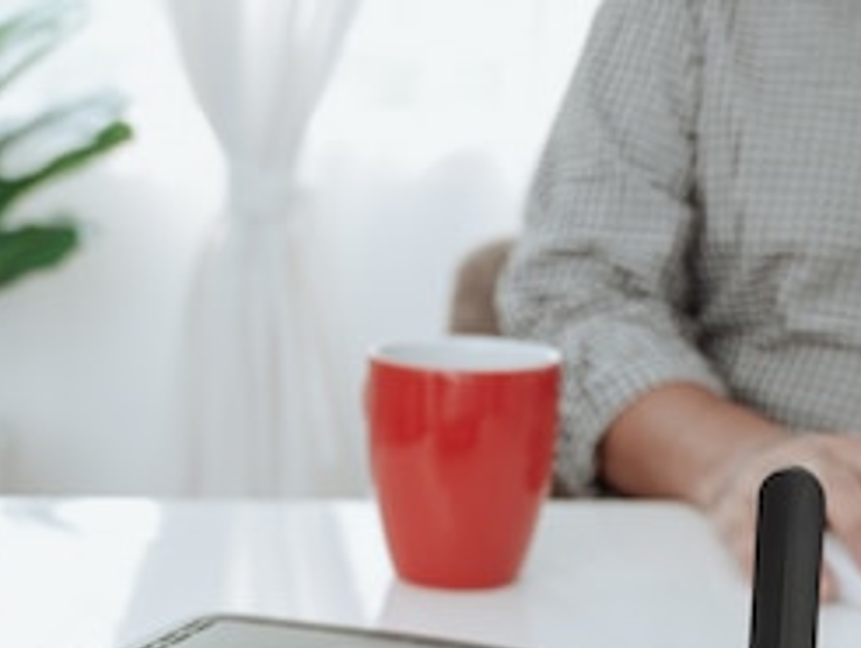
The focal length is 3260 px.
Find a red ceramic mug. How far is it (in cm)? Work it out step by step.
Location: (460, 453)
Opposite edges: (453, 586), (467, 338)
Size in pixels = sqrt((467 - 453)^2 + (586 - 338)^2) = 248 px
Actual size ≈ 9.9 cm
Depth = focal length * actual size / size in pixels = 3260 * 9.9 / 248 = 130.1 cm
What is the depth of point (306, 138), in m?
2.202
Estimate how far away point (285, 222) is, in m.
2.174
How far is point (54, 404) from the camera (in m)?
2.284
